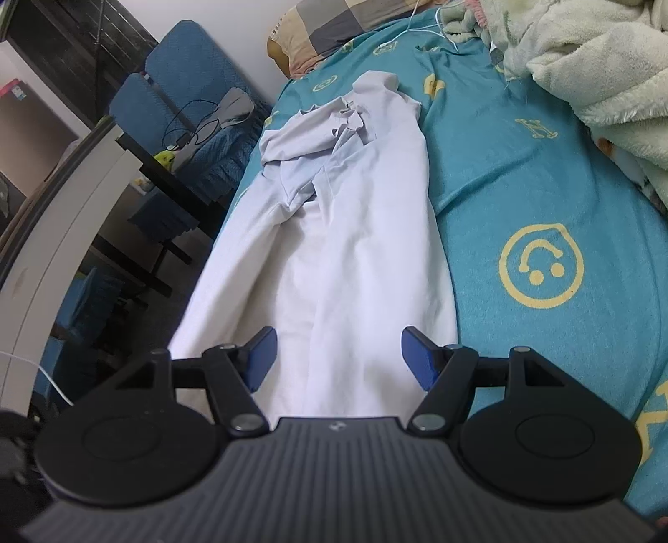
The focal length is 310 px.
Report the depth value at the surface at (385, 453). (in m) 0.048
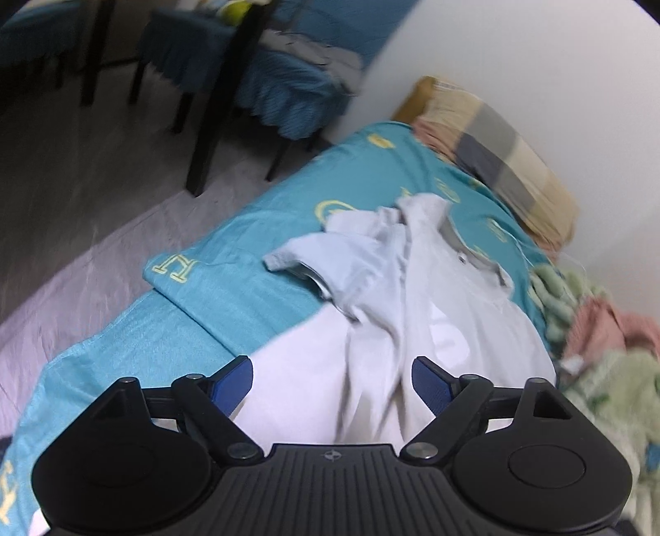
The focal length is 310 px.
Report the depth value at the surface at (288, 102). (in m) 0.785
